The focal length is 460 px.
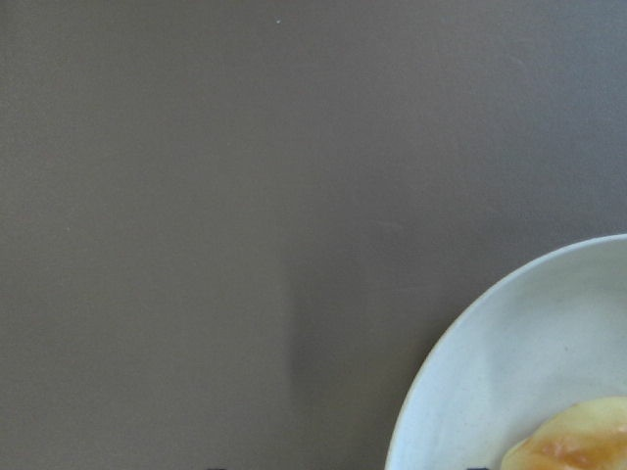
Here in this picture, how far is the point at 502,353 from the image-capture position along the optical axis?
0.612 ft

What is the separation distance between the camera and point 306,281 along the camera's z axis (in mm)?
193

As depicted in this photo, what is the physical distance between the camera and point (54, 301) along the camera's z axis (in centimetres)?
18.8

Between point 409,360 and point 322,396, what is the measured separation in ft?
0.129

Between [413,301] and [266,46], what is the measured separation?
128mm

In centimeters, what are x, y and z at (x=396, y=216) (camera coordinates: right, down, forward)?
(3.5, -0.9, 19.6)

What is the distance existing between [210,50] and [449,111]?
108mm

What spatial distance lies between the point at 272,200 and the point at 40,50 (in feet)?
0.397

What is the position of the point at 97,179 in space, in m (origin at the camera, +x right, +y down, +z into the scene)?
(-0.092, -0.025, 0.194)

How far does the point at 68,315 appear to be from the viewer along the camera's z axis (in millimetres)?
188

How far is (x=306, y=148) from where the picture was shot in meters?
0.198

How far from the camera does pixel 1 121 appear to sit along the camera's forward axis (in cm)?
19.4

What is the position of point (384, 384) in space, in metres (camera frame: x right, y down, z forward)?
(0.029, 0.061, 0.190)

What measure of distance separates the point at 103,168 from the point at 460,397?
0.176 metres

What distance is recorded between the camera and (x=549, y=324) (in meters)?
0.189

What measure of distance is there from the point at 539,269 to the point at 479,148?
2.33 inches

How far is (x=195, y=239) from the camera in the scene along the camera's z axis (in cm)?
19.3

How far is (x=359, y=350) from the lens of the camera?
19.1 centimetres
